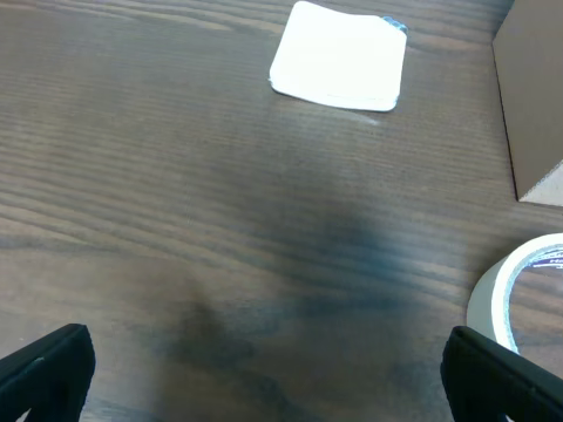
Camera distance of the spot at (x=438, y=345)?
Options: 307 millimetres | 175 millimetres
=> 175 millimetres
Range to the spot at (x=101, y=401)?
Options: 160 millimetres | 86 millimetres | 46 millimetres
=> 160 millimetres
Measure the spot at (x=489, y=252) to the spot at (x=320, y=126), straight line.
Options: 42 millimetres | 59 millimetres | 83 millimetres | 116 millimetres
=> 116 millimetres
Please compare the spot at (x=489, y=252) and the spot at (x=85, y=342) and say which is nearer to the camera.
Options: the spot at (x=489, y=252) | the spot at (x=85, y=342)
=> the spot at (x=85, y=342)
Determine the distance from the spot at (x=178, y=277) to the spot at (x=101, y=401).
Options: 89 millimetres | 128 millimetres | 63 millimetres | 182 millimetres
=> 63 millimetres
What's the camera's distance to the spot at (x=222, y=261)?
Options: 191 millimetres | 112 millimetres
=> 191 millimetres
